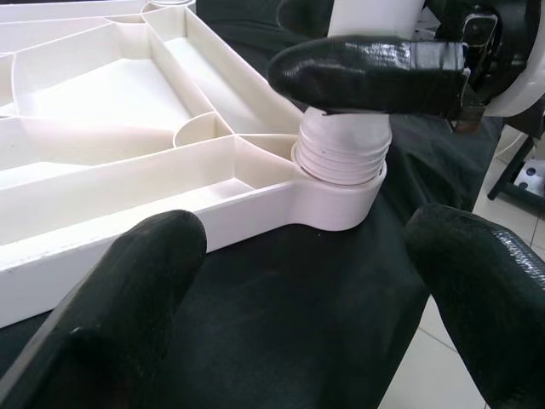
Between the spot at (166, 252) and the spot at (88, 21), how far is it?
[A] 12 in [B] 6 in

A

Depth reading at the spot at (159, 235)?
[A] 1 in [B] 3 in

B

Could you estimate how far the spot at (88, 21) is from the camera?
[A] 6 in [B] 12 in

B

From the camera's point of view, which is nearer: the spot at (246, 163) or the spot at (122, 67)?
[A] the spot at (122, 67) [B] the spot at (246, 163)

B

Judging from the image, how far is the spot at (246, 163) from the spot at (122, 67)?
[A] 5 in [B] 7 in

B

